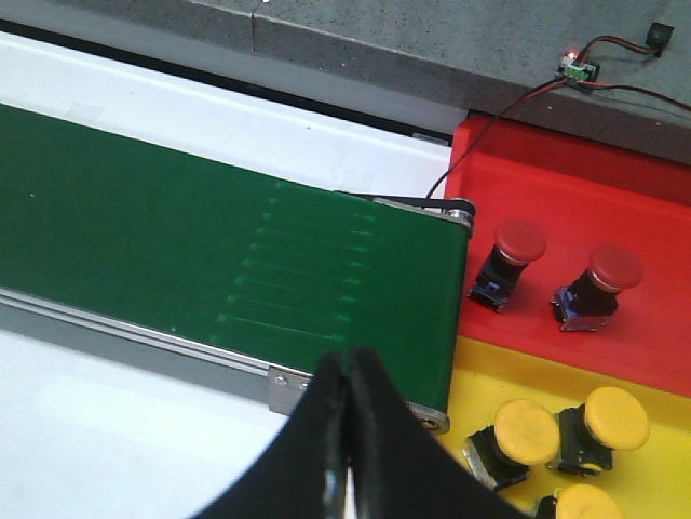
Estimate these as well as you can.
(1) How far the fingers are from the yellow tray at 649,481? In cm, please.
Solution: 35.7 cm
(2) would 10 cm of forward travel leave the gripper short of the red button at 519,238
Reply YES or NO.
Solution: YES
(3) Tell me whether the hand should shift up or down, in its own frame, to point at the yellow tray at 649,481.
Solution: down
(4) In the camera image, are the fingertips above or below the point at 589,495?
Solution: above
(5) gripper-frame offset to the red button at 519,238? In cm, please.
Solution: right by 12.5 cm / down by 6.0 cm / forward by 27.0 cm
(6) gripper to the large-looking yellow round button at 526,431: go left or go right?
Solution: right
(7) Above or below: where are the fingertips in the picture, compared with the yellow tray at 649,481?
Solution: above
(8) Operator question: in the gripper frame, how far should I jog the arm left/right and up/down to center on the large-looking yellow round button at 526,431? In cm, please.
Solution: right by 10.1 cm / down by 13.4 cm
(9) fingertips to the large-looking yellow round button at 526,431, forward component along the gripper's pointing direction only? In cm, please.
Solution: 15.2 cm
